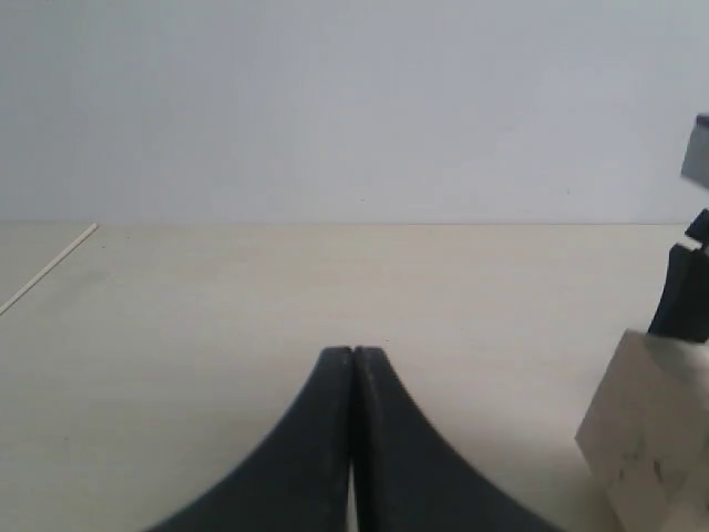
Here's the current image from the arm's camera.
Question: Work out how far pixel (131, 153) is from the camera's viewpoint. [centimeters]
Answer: 66.9cm

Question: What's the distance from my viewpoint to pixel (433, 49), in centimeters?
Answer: 59.7cm

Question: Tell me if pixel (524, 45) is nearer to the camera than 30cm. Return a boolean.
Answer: False

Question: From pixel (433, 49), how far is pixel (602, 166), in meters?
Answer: 0.244m

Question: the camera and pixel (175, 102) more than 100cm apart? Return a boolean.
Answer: False

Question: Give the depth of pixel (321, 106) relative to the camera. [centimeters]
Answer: 63.3cm

